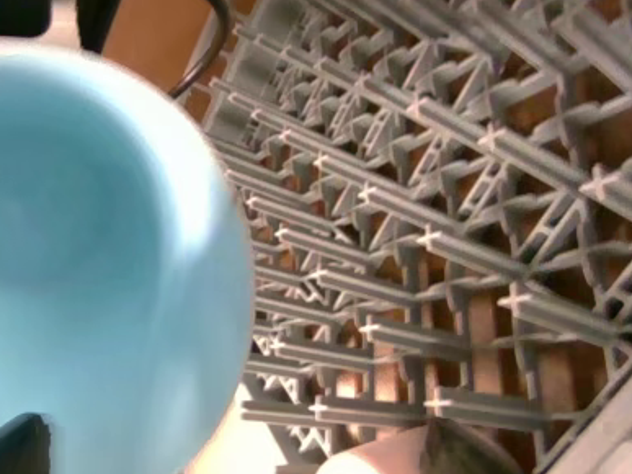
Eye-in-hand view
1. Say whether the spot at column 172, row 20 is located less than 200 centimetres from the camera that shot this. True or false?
true
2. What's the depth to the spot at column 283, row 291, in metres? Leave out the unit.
0.465
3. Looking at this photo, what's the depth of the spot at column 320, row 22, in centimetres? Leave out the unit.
53.0
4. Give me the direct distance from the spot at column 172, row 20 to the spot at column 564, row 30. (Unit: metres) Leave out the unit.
0.600
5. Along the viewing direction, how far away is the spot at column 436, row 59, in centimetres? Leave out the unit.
39.9
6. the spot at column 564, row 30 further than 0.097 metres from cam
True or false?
true
